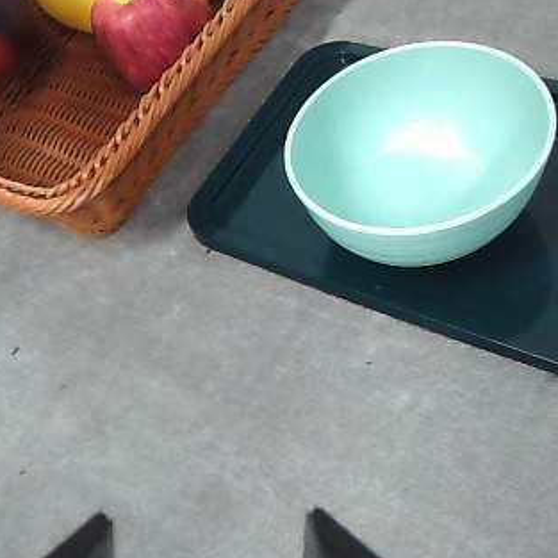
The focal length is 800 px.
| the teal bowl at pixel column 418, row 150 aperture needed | 4.7 in |
